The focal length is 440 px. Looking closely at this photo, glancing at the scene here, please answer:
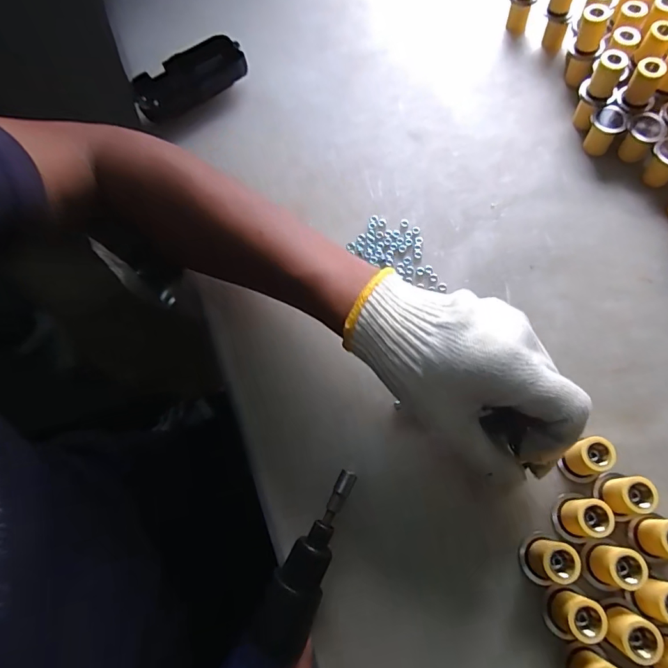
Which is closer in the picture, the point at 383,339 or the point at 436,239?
the point at 383,339

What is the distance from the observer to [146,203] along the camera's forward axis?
0.308 metres

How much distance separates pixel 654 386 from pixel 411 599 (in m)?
0.230

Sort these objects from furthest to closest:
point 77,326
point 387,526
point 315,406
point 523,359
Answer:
point 77,326 > point 315,406 > point 387,526 > point 523,359

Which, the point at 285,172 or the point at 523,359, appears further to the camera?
the point at 285,172

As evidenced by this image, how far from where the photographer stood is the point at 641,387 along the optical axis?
11.98 inches

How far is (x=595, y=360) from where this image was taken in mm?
316

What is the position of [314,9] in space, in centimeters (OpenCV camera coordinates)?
(-1.7, -35.7, 50.0)

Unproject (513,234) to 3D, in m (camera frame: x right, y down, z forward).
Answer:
(0.154, -0.084, 0.363)

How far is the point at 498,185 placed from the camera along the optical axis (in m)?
0.384

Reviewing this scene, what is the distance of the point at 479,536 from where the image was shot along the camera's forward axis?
277mm

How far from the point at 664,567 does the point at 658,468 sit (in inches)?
2.45

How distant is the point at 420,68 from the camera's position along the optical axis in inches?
18.08

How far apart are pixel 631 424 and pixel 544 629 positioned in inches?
5.90

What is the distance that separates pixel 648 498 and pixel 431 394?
15.7 cm

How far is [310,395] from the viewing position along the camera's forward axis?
325 millimetres

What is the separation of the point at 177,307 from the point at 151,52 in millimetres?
296

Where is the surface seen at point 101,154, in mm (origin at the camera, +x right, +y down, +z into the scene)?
(-147, -116, 307)

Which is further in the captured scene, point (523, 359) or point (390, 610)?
point (390, 610)

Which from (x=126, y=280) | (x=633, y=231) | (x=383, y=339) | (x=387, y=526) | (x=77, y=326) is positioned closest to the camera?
(x=383, y=339)

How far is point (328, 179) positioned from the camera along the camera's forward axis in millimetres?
400

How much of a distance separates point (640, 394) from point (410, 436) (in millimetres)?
174

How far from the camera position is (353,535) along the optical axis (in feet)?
0.932
